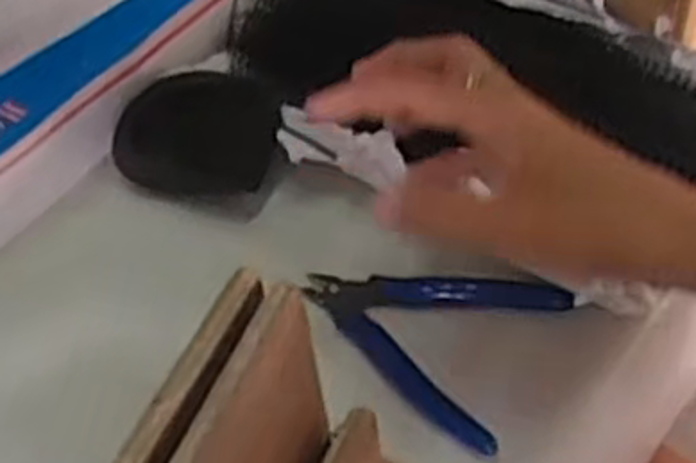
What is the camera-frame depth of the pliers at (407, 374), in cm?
53.0
